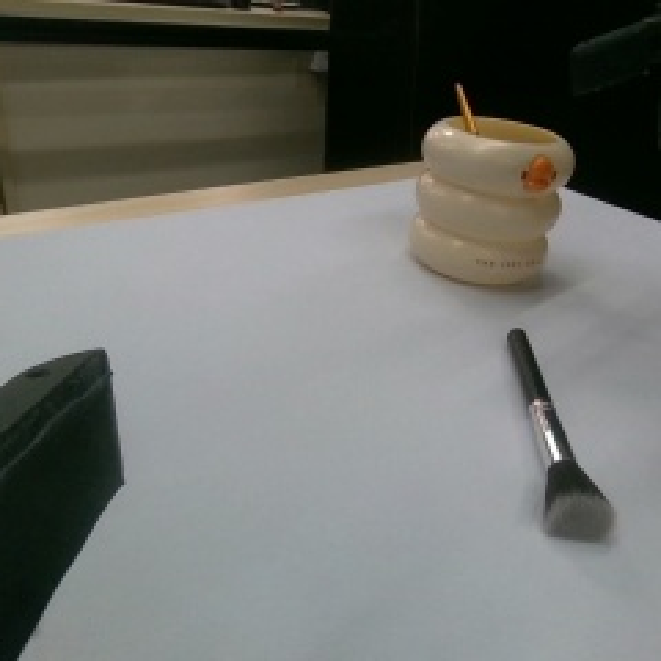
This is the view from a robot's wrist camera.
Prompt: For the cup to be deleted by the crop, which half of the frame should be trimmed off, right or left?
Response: Right.

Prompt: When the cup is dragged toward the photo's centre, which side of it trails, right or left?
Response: Right.

